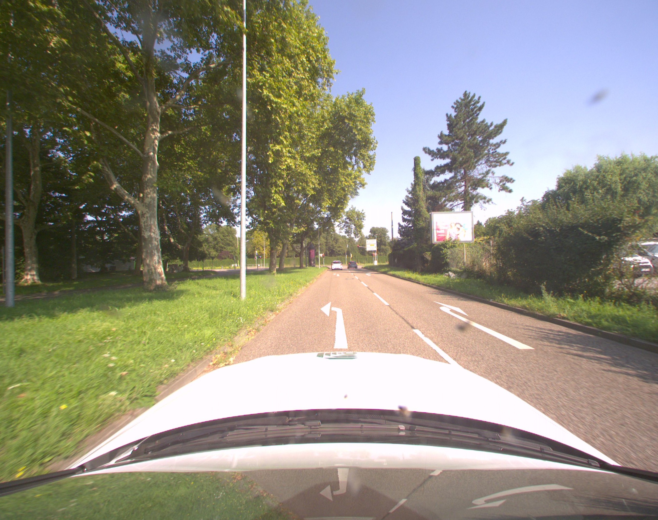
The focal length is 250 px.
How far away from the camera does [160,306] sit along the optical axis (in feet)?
19.4

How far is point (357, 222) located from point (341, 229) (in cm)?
322

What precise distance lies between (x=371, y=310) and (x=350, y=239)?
124 ft

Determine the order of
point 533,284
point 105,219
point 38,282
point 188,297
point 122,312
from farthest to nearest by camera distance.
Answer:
point 105,219 → point 38,282 → point 533,284 → point 188,297 → point 122,312

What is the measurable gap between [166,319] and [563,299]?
9943 millimetres

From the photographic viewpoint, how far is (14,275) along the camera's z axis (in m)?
7.89

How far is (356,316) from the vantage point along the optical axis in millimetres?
6459

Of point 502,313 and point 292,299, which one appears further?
point 292,299

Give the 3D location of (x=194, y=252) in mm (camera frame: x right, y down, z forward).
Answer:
(-24846, -1032, 43996)

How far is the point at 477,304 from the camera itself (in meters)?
8.09

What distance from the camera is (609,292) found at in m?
6.55

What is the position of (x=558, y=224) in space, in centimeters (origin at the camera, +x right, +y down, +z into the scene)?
(706, -105, 774)

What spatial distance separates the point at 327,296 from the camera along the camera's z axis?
33.3ft

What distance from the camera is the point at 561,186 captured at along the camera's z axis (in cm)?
2580

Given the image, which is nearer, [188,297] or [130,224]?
[188,297]

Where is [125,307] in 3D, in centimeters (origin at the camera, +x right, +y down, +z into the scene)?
(-499, 115, 589)

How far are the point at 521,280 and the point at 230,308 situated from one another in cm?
1011

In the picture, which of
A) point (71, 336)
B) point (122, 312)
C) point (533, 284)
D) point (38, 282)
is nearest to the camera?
point (71, 336)

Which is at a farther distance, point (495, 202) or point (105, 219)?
point (105, 219)

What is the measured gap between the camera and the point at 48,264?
2394 cm

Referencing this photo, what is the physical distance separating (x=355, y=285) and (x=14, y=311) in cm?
1276

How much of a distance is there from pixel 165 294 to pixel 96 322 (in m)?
4.97

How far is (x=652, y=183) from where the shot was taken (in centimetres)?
2032
